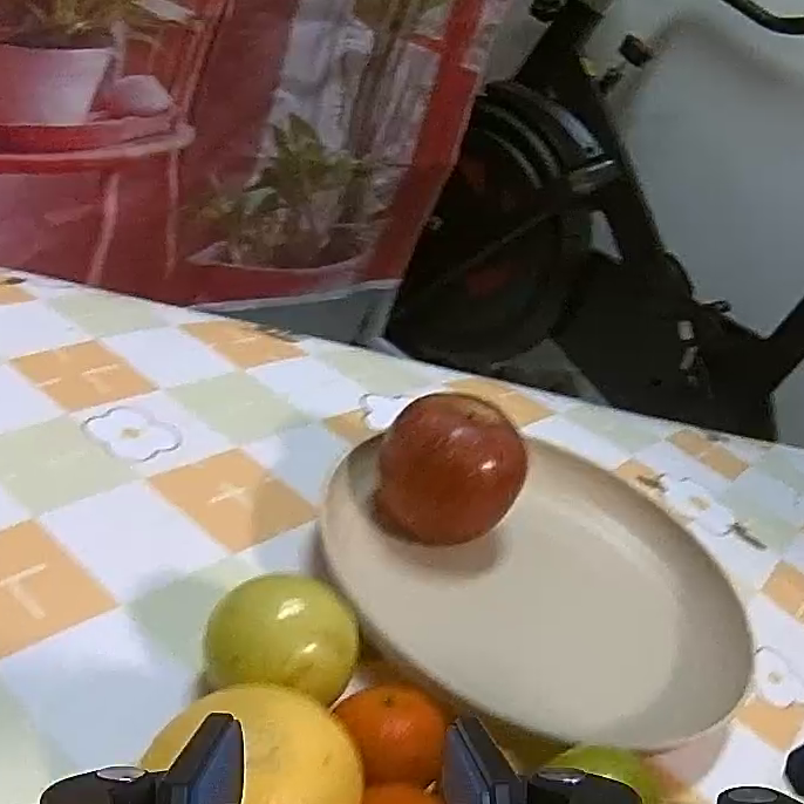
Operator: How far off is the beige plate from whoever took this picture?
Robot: I'd estimate 36.2 centimetres.
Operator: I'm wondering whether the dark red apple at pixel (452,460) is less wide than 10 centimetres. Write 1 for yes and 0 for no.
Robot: 1
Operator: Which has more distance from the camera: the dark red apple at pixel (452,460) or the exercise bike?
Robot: The more distant is the exercise bike.
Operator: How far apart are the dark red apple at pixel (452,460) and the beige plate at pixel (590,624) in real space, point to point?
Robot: They're about 9.3 centimetres apart.
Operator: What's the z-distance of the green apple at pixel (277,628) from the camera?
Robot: That's 25.7 centimetres.
